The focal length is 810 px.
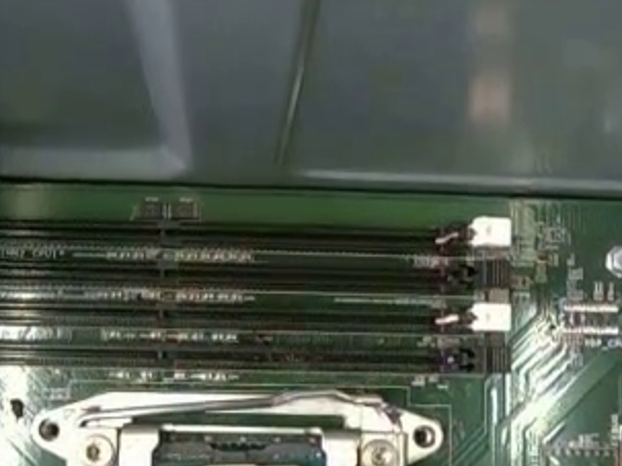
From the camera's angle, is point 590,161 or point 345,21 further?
point 590,161

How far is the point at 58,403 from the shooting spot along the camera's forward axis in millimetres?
197

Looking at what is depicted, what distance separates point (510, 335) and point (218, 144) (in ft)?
0.292

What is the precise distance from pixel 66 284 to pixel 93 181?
28 millimetres

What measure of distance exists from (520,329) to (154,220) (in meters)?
0.098

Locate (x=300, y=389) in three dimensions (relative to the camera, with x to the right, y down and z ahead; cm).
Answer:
(-0.3, 3.9, 20.2)

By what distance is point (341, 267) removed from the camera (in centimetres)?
20.8

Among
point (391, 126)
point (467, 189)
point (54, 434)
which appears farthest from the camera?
point (467, 189)

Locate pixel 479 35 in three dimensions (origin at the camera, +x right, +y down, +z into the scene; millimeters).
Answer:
(26, -30, 132)

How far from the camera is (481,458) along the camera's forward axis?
0.668 feet

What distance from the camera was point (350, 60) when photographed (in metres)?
0.141

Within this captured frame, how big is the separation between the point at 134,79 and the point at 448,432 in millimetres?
115

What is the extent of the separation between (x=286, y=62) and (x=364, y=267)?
3.07 inches

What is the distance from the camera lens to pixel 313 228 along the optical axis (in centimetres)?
20.9

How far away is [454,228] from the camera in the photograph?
0.205 meters

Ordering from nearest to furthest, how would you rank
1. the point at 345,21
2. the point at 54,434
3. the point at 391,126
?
the point at 345,21, the point at 391,126, the point at 54,434

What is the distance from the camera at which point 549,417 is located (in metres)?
0.207

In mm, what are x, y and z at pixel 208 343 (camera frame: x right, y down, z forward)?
(-26, 28, 201)

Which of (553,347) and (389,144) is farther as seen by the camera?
(553,347)

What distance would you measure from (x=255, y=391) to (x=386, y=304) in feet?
0.130

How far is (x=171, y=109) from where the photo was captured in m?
0.168

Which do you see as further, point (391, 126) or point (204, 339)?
point (204, 339)

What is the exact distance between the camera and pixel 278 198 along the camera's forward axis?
21.1 centimetres
